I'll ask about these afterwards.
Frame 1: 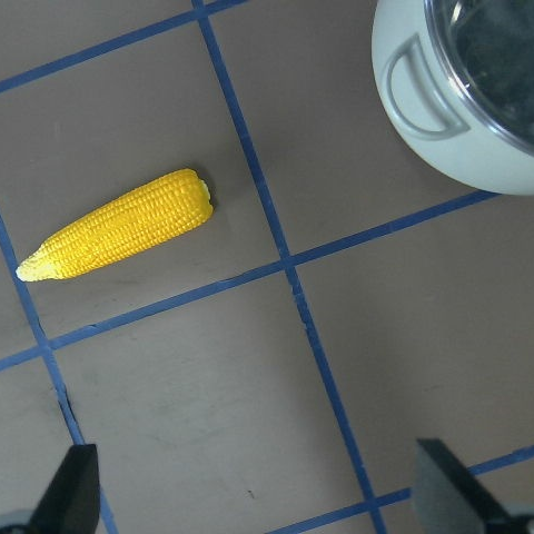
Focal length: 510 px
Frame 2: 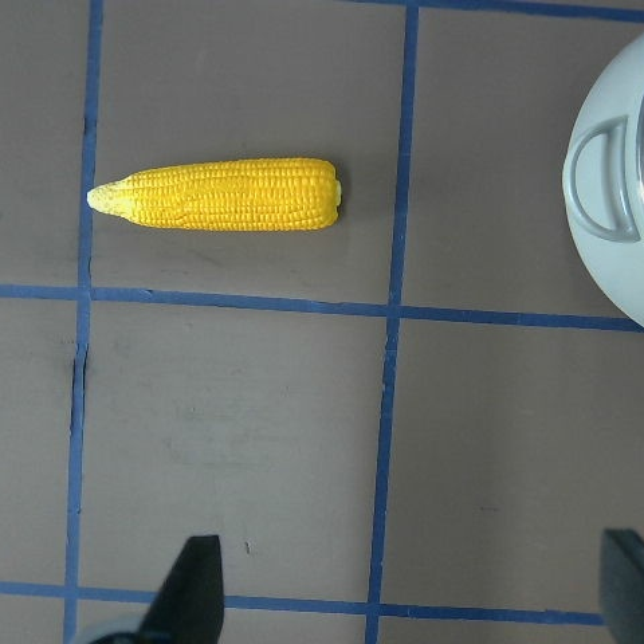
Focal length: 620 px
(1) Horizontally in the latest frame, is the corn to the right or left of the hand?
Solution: left
